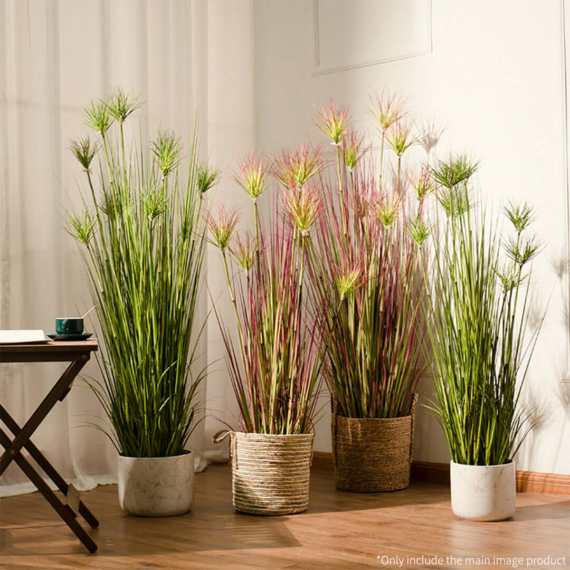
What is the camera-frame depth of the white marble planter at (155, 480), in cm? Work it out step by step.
Opposite edges: (117, 484), (194, 484)
Real size across the view ≈ 27.1 cm
Size in pixels = 194 - 117 = 77 px
Focal length ≈ 790 px
Distance = focal length × real size / size in pixels = 790 × 27.1 / 77 = 278.0 cm
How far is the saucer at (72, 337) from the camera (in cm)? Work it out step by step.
Opposite edges: (48, 337), (92, 335)
Real size across the view ≈ 14.4 cm
Size in pixels = √((92 - 48)² + (337 - 335)²) = 44 px
Distance = focal length × real size / size in pixels = 790 × 14.4 / 44 = 258.5 cm
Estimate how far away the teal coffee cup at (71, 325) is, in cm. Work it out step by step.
Opposite edges: (55, 326), (84, 326)
Real size across the view ≈ 9.2 cm
Size in pixels = 84 - 55 = 29 px
Distance = focal length × real size / size in pixels = 790 × 9.2 / 29 = 250.6 cm
